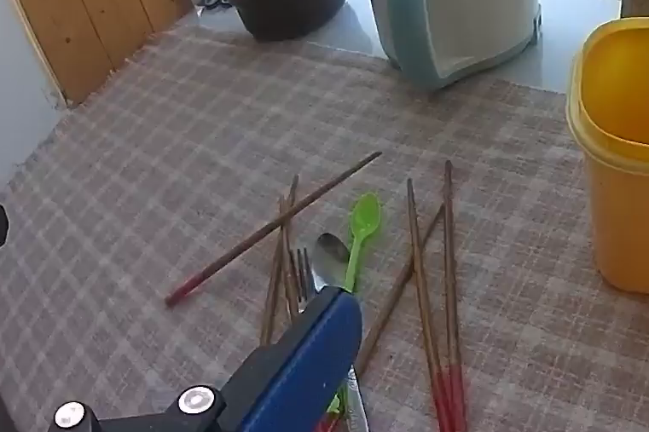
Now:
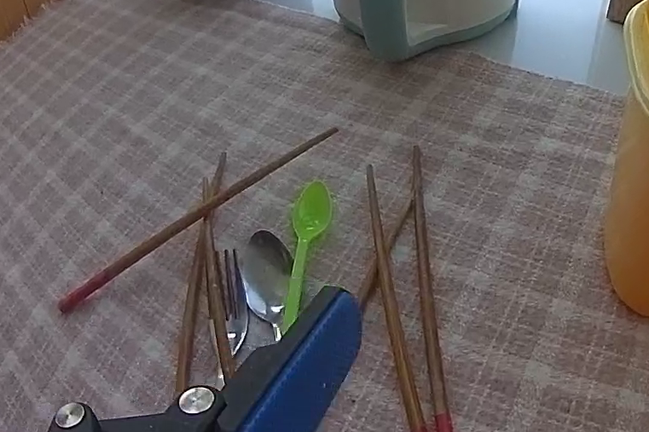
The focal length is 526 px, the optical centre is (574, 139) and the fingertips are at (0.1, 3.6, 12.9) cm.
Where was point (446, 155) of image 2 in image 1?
[472, 167]
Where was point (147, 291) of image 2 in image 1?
[238, 285]
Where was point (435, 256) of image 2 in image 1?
[459, 246]
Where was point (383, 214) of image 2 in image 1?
[420, 216]
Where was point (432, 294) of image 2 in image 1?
[455, 276]
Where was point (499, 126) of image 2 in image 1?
[517, 140]
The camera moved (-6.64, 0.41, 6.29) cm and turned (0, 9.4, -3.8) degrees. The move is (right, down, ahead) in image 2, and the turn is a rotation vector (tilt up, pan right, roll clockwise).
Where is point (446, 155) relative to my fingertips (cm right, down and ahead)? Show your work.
Same point in image 1: (472, 167)
Lens distortion: small
Without the rotation = (472, 167) rotated by (0, -9.4, 3.8) degrees = (377, 158)
Shift in x = 377 - 446 = -69 px
Pixels from centre = 377 - 574 = -197 px
Depth = (focal length * move right - pixels from centre * move ahead) / shift = (526 * (-6.64) - (-197) * 6.29) / (-69) = (-3492.64 - (-1239.13)) / (-69) = -2253.51 / (-69) = 32.7 cm
Right of the camera ≈ -8.1 cm
Down from the camera ≈ 1.0 cm
Offset = (right, down, depth) - fingertips = (-8.1, 1.0, 32.7) - (0.1, 3.6, 12.9) = (-8.2, -2.6, 19.8) cm
Between the fingers? no
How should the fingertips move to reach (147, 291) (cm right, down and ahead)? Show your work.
Same point in image 1: (238, 285)
Lens distortion: too large to triangulate
Depth ≈ 21.6 cm
Right of the camera ≈ -24.3 cm
Down from the camera ≈ 8.7 cm
Offset = (right, down, depth) - fingertips = (-24.3, 8.7, 21.6) - (0.1, 3.6, 12.9) = (-24.4, 5.1, 8.7) cm
Between the fingers? no
